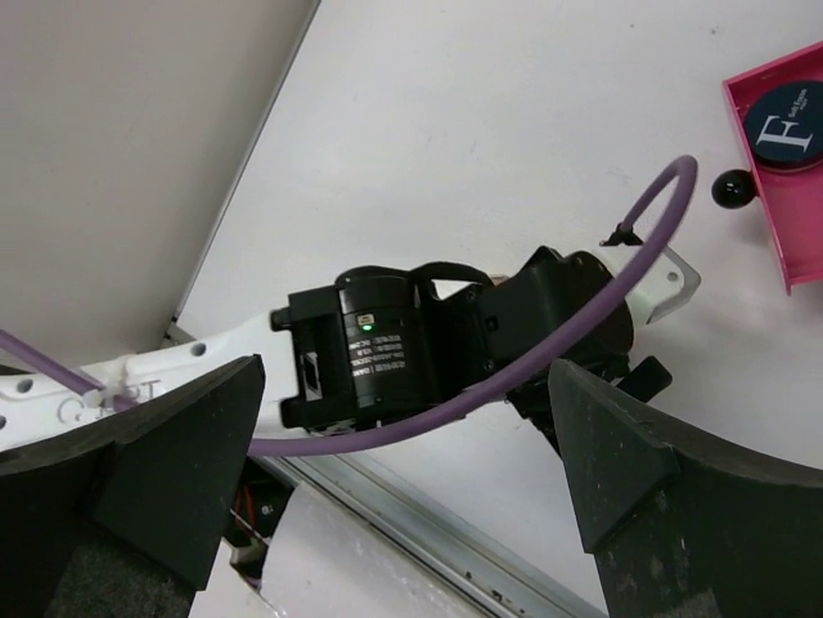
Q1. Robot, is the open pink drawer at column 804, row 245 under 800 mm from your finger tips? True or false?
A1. True.

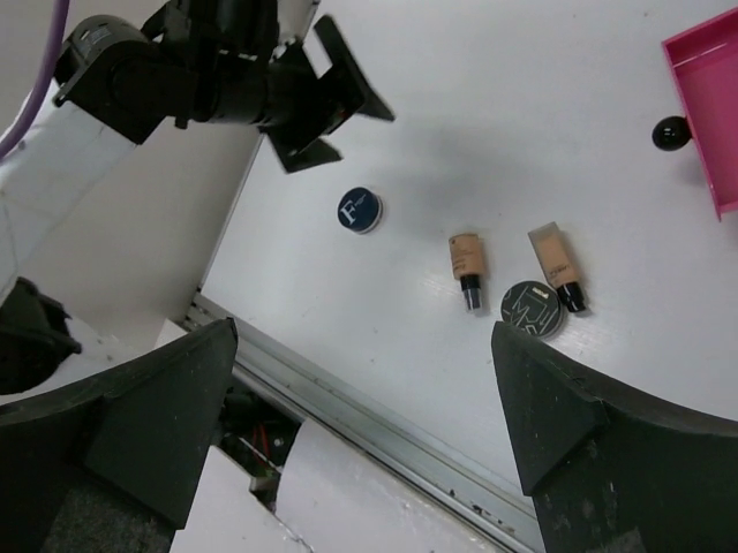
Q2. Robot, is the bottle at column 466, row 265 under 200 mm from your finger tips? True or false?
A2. False.

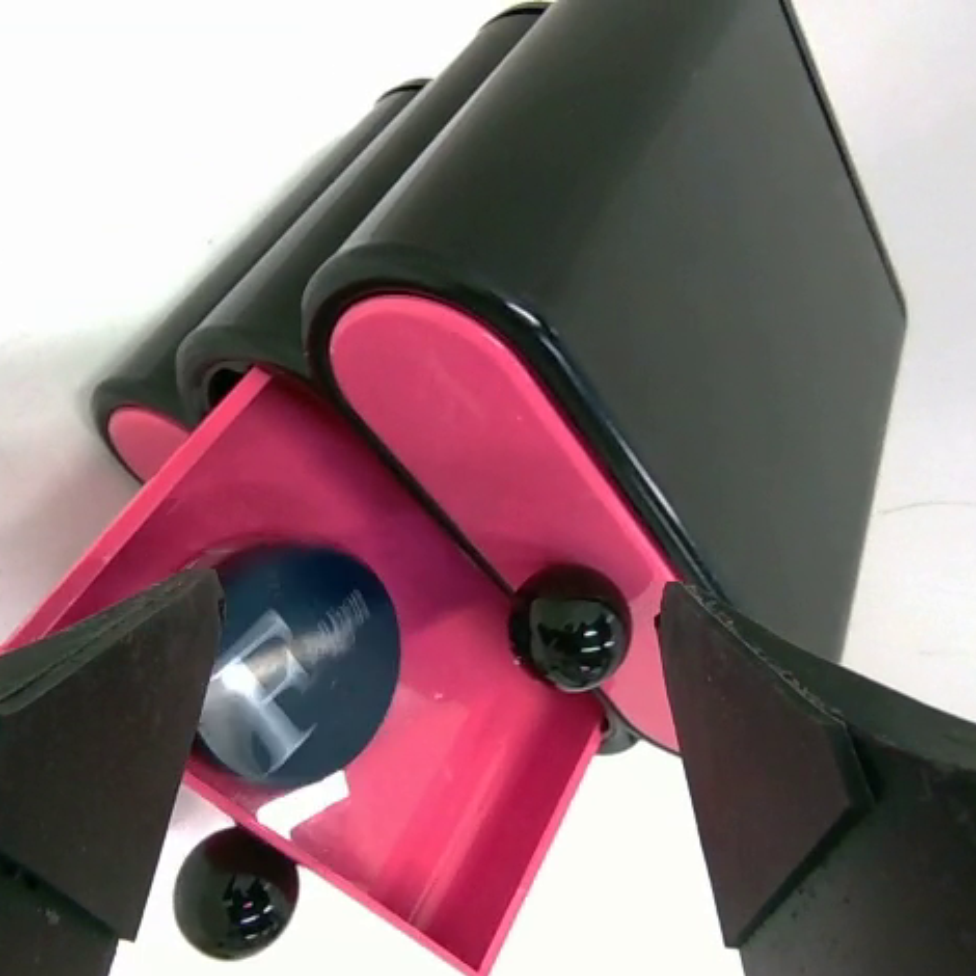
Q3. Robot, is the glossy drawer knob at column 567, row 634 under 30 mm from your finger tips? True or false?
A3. False.

